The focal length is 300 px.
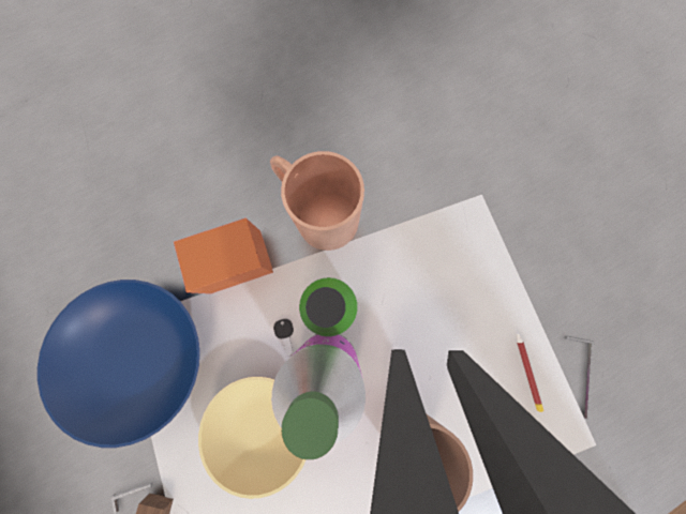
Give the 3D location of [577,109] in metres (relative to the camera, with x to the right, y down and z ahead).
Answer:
(0.305, -0.192, 0.388)

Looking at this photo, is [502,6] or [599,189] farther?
[502,6]

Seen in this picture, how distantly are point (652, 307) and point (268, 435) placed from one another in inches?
18.18

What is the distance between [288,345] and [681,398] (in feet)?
1.450

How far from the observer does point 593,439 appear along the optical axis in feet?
1.067

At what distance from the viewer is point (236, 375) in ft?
1.103

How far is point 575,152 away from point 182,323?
0.518m

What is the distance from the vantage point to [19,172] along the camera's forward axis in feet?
1.230

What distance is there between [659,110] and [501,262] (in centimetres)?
29.9

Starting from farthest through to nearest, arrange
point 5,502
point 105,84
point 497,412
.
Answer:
point 105,84 > point 5,502 > point 497,412

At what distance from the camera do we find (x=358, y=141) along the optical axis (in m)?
0.381

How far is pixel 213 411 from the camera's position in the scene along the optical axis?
1.016 ft

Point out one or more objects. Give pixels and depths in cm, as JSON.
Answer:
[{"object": "block", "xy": [222, 257], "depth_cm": 30.1}, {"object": "pen", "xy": [530, 374], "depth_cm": 32.9}, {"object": "bottle", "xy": [315, 409], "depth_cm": 15.7}, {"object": "hex key", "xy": [588, 372], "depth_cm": 33.3}, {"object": "bowl", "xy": [245, 441], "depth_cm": 32.1}, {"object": "mug", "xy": [322, 197], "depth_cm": 36.5}]

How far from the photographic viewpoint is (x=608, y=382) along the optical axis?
33.5 cm

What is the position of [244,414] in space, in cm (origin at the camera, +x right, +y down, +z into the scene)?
(-10.7, 17.3, 32.6)

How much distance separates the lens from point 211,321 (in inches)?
13.60

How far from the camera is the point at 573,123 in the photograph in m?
0.385

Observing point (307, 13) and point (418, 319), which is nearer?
point (418, 319)
